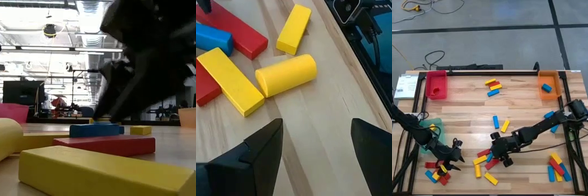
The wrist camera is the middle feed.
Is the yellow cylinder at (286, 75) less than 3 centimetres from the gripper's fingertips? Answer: No
